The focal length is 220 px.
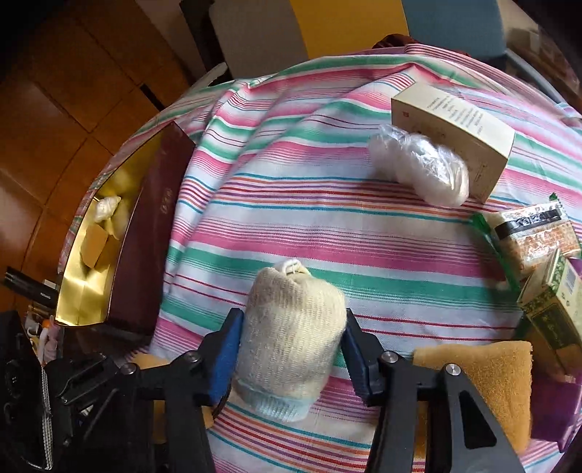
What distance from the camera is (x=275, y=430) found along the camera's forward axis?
105 mm

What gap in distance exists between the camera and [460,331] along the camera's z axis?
96 millimetres

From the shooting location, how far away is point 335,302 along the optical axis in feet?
0.297

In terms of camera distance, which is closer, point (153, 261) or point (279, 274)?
point (279, 274)

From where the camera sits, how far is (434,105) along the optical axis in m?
0.107

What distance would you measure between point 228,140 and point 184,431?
0.287 m

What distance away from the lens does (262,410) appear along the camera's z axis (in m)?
0.090

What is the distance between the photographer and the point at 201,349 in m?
0.081

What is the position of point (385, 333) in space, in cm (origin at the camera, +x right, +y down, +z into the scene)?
(5.4, 4.4, 11.2)

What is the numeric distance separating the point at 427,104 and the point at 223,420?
260mm

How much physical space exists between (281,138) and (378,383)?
0.205 metres

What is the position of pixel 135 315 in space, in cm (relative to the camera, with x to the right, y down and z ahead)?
(-12.8, 5.0, 14.8)

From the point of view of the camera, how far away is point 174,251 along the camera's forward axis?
0.626ft

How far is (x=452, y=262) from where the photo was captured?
11.3cm

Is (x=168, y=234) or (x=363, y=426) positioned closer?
(x=363, y=426)

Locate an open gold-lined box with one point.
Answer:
(91, 255)

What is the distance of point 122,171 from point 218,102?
0.681 ft

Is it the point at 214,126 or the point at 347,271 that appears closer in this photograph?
the point at 347,271
